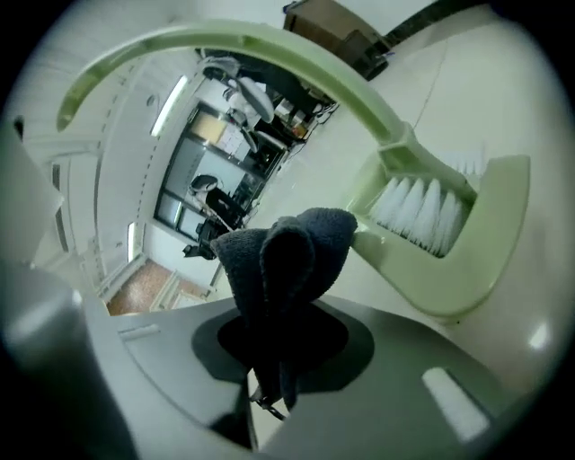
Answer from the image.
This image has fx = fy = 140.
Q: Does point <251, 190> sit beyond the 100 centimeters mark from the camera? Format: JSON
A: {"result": true}
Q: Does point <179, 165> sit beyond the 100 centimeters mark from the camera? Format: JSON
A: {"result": true}
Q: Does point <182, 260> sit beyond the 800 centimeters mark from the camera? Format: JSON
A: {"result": false}
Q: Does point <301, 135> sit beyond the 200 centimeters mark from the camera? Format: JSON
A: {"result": false}
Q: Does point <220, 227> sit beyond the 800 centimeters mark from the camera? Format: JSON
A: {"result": false}
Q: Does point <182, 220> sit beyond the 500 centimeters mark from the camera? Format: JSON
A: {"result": false}
